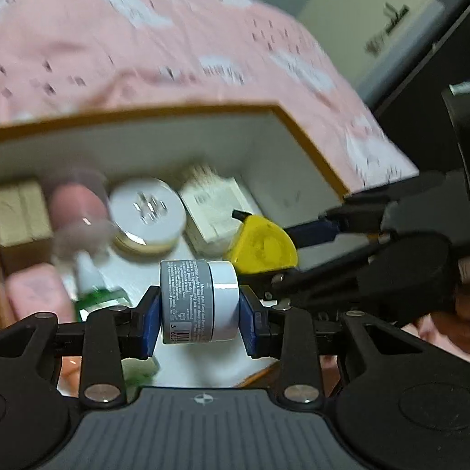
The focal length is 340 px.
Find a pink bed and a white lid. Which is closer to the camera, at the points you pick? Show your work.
Pink bed: pixel (20, 24), depth ≈ 39.4 cm
White lid: pixel (147, 208), depth ≈ 31.8 cm
Compare the depths: 31.8 < 39.4
Closer to the camera: white lid
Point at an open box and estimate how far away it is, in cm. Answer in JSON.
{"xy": [129, 115], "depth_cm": 26.6}
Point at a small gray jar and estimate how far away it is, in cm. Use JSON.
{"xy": [199, 302], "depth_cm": 13.4}
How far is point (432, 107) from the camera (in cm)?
166.3
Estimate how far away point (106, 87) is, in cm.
35.4
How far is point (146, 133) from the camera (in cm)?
29.5
